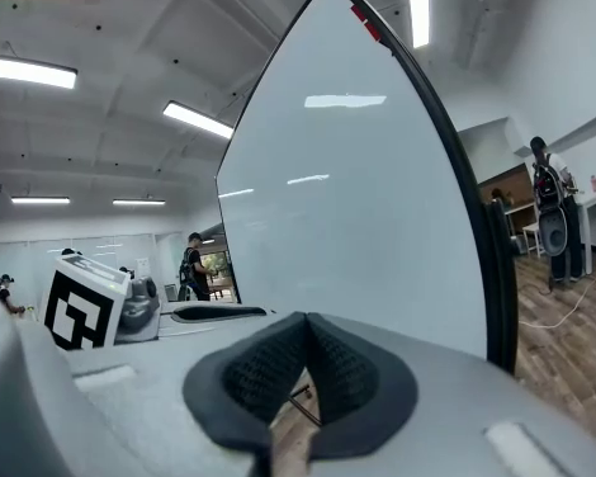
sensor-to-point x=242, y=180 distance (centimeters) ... 76.3
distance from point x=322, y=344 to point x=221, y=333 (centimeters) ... 5.1
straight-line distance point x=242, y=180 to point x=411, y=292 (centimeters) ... 71.8
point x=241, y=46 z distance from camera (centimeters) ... 164.6
